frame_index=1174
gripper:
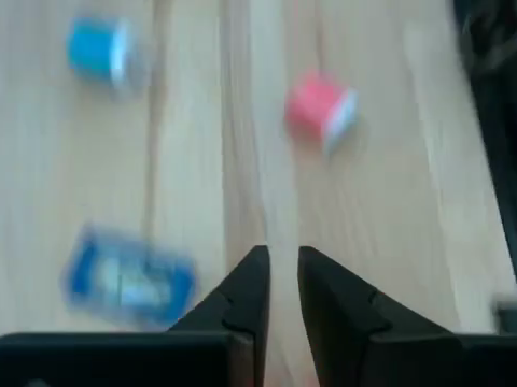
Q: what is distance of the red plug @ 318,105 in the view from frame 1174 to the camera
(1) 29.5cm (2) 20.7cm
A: (2)
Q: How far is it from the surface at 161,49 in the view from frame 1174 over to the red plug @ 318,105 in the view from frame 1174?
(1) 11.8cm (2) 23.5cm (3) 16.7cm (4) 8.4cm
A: (1)
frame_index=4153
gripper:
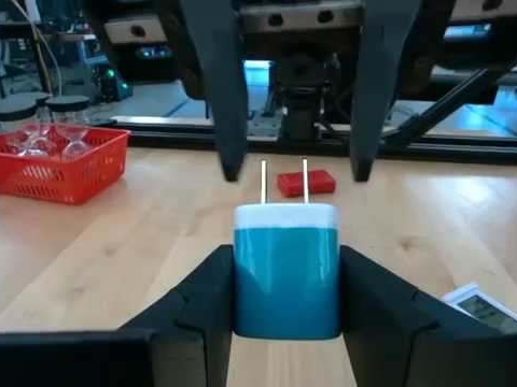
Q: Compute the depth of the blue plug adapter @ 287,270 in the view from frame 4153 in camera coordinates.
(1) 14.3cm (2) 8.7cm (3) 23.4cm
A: (2)
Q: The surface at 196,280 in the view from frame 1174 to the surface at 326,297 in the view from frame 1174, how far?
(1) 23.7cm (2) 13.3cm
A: (2)
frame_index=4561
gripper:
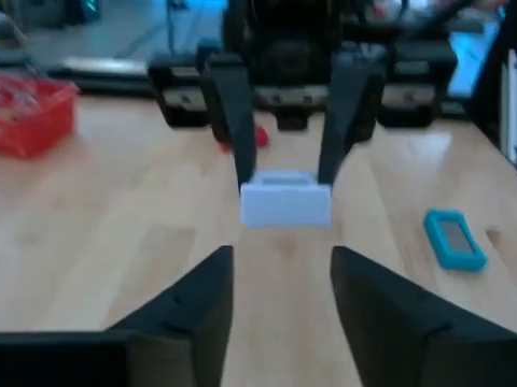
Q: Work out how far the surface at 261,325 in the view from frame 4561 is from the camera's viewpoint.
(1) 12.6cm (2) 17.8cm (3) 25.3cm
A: (3)
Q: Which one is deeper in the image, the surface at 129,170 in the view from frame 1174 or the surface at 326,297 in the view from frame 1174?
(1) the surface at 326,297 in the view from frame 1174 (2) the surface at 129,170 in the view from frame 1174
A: (2)
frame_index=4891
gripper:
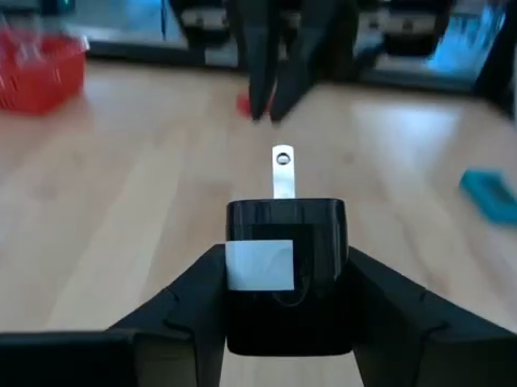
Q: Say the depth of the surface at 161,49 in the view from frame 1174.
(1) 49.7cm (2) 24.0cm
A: (2)
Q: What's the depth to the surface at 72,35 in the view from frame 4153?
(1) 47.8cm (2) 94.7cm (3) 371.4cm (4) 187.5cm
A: (3)
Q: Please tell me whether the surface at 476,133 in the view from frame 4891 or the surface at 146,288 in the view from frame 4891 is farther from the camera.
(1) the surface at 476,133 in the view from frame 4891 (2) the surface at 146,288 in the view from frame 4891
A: (1)
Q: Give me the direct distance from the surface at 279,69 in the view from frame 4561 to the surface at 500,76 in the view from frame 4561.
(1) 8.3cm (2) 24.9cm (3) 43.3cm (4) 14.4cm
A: (3)
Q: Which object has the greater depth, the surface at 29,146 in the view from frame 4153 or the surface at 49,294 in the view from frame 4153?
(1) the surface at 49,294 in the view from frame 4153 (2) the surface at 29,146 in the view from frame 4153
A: (2)
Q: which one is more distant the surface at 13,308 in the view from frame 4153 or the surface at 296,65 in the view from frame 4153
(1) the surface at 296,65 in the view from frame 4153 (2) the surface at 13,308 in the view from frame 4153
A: (2)
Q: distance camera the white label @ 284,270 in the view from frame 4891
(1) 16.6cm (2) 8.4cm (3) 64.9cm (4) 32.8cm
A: (2)
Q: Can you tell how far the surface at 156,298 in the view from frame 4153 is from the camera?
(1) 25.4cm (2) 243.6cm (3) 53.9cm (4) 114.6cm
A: (1)
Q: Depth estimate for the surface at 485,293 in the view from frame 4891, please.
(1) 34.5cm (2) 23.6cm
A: (2)
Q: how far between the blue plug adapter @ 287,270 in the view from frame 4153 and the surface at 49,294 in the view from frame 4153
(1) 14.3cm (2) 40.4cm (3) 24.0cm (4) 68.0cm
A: (3)
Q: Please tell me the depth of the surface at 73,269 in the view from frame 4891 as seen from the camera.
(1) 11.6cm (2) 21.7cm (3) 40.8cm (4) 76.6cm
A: (2)
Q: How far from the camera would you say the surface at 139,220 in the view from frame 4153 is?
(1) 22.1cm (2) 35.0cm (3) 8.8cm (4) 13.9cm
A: (2)
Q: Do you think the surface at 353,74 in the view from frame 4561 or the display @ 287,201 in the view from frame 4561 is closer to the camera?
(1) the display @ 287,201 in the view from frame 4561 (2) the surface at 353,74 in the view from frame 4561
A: (1)
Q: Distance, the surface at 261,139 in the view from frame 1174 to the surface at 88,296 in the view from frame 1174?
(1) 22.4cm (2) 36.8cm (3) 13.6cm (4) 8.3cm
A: (3)
